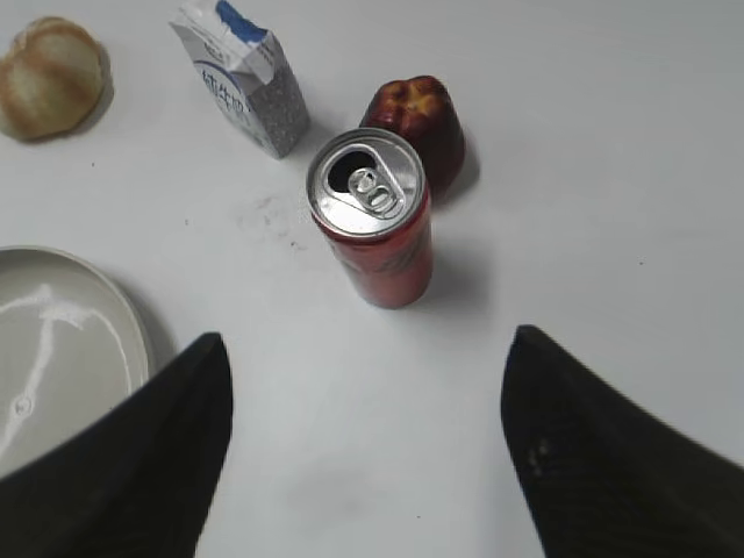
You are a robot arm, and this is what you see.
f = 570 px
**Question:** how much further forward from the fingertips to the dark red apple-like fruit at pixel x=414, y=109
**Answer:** 0.237 meters

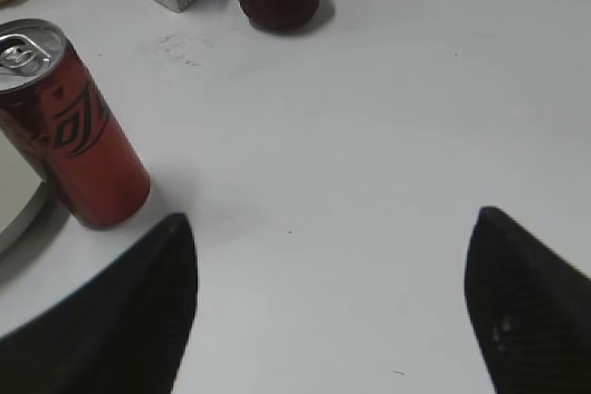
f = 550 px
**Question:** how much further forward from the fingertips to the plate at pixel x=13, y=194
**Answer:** 0.241 meters

